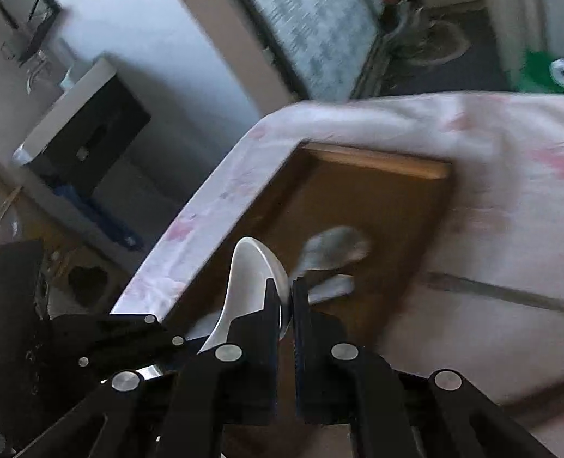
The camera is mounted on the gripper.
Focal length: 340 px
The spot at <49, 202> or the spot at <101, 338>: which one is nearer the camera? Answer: the spot at <101, 338>
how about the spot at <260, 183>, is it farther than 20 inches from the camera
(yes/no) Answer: no
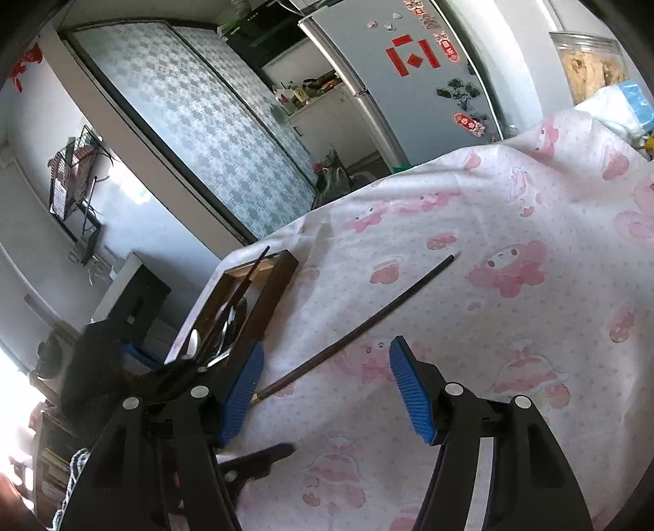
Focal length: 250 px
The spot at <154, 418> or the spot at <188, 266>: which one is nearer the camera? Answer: the spot at <154, 418>
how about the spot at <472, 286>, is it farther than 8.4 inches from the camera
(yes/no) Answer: no
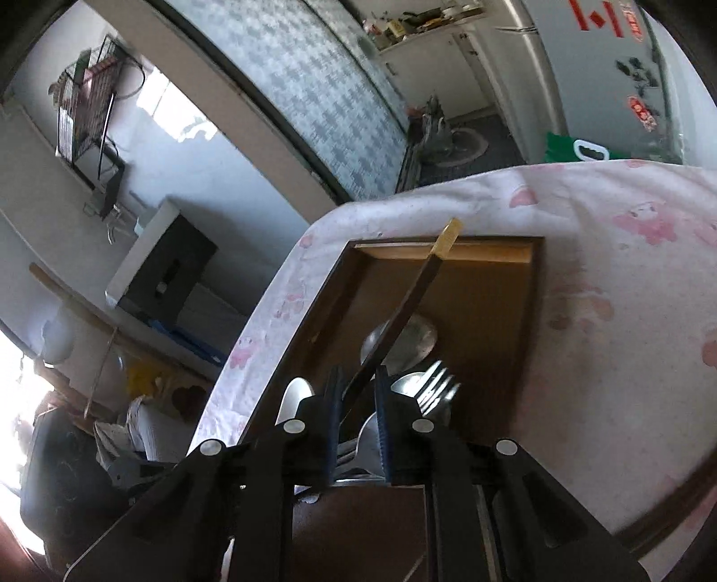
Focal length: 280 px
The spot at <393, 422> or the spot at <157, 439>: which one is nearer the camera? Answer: the spot at <393, 422>
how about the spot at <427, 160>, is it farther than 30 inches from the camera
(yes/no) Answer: yes
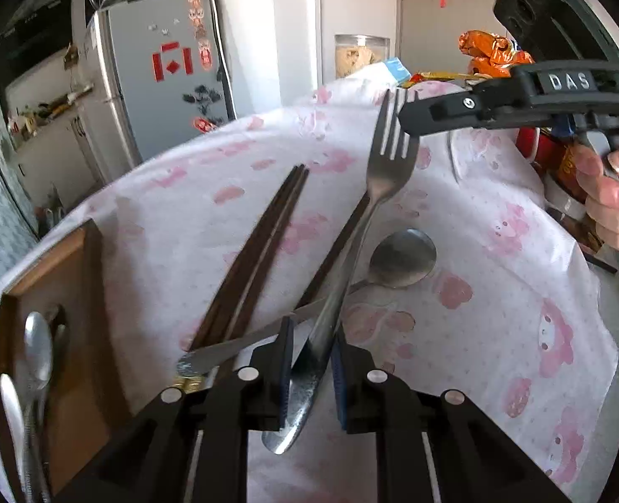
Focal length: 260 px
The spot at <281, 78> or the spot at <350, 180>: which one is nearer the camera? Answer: the spot at <350, 180>
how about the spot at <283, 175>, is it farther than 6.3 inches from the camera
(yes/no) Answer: yes
